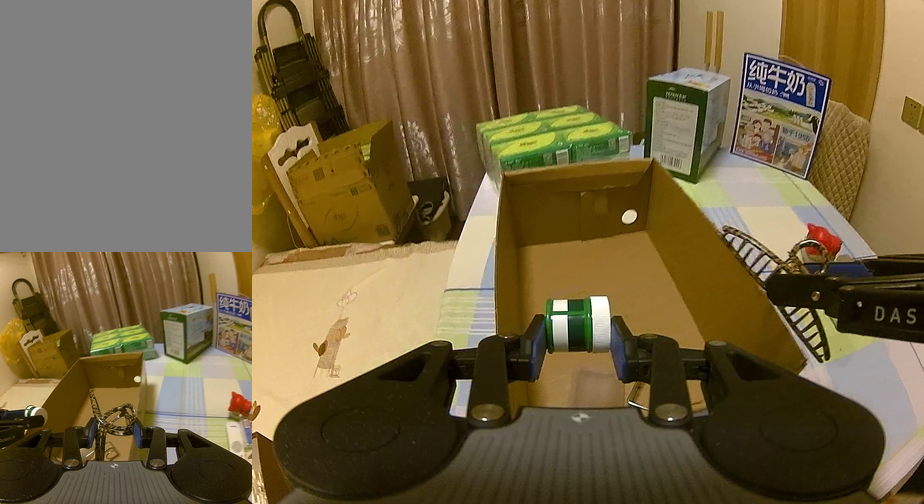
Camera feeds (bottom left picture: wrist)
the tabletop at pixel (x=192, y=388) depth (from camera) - 17.3 in
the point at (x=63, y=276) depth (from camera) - 51.1 in
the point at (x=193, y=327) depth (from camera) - 19.3 in
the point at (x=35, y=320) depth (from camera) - 57.9 in
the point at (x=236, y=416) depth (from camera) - 11.7 in
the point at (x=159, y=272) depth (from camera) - 44.1 in
